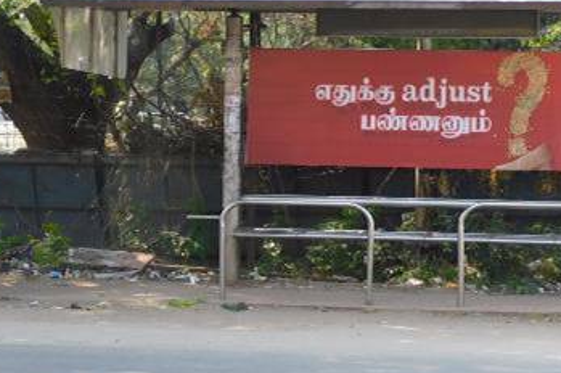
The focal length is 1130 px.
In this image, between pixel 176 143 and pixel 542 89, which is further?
pixel 176 143

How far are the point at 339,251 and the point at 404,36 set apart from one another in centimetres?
237

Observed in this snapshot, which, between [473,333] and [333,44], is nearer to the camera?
[473,333]

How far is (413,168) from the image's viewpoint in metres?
11.4

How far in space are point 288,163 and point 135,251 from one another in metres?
2.17

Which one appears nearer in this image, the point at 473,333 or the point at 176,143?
the point at 473,333

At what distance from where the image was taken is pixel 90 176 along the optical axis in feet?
43.0

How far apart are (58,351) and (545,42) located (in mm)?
8811

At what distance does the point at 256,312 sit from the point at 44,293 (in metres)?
2.23

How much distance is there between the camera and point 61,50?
1112 cm

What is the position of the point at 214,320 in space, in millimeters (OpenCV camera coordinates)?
(-561, 1157, 9847)

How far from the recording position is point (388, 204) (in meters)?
10.7

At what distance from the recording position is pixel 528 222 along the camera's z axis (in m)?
11.8

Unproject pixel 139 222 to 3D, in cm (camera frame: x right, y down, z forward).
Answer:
(-156, 40, 1271)

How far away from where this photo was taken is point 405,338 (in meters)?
9.00

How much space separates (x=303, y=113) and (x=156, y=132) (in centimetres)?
230

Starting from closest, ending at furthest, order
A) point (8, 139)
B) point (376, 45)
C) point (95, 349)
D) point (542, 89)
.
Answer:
point (95, 349), point (542, 89), point (376, 45), point (8, 139)

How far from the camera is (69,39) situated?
1105cm

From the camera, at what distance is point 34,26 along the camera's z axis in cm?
1384

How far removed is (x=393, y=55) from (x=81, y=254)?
156 inches

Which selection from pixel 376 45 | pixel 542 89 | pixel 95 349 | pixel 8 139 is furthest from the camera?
pixel 8 139

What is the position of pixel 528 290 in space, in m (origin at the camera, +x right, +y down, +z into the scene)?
(2.47, 1.04, 11.09)

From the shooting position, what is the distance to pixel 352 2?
400 inches
